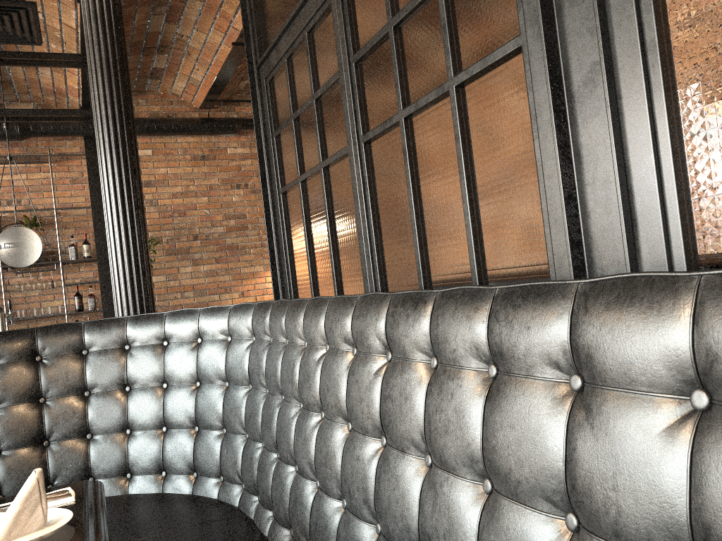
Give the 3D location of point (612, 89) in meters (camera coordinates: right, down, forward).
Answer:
(0.50, -0.36, 1.23)

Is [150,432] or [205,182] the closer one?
[150,432]

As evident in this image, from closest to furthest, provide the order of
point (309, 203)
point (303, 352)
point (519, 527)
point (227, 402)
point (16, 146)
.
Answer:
point (519, 527)
point (303, 352)
point (227, 402)
point (309, 203)
point (16, 146)

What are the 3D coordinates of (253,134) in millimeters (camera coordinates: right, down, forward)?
(-1313, -1665, 7633)

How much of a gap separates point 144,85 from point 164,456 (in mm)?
5530

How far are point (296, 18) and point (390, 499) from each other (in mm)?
2293

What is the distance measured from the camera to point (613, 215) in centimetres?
130

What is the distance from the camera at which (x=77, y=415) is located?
8.43 feet

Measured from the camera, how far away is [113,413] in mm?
2578

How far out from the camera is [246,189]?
297 inches

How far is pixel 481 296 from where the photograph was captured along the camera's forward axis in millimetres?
1008

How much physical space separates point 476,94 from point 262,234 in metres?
6.09

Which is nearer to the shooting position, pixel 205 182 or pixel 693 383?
pixel 693 383

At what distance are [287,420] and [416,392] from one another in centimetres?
78

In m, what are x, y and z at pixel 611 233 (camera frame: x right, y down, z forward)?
(0.52, -0.08, 1.30)

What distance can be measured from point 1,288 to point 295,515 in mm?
6361

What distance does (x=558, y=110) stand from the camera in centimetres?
138

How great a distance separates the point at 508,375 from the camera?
91 cm

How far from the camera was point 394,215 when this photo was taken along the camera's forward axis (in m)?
2.20

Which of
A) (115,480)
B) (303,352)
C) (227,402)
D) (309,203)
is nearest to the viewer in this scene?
(303,352)

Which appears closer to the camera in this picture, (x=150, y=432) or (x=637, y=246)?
(x=637, y=246)

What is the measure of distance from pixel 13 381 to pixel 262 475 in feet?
4.06

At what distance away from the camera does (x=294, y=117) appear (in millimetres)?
3007
